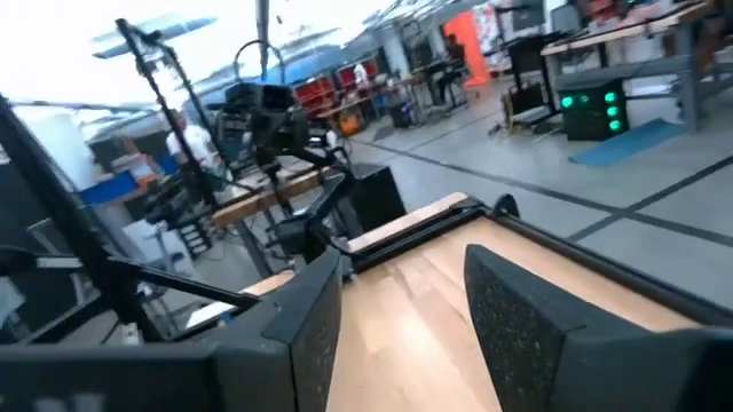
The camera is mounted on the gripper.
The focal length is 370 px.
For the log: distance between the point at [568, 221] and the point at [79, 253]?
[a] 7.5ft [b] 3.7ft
a
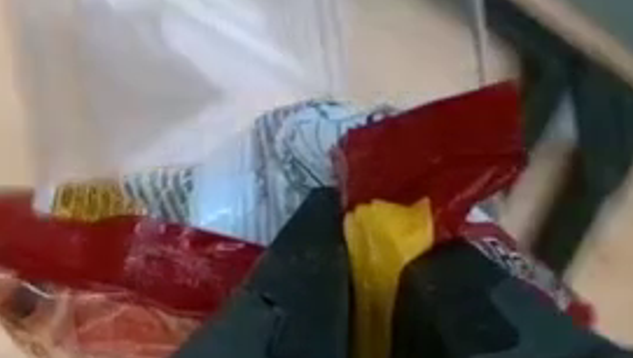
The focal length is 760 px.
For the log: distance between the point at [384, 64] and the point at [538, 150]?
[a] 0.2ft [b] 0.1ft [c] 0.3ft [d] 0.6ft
c
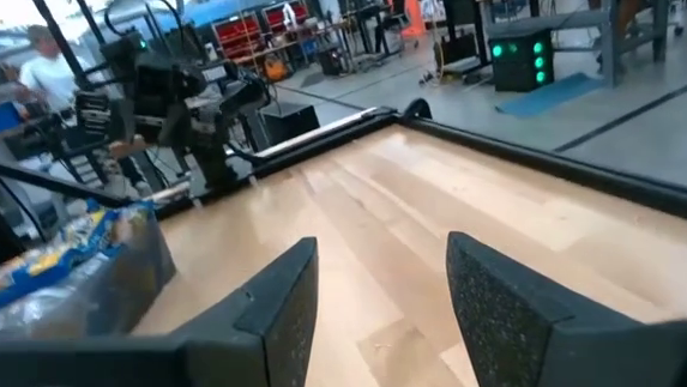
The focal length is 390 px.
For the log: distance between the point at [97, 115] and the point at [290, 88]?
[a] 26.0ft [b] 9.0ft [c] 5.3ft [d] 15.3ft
d
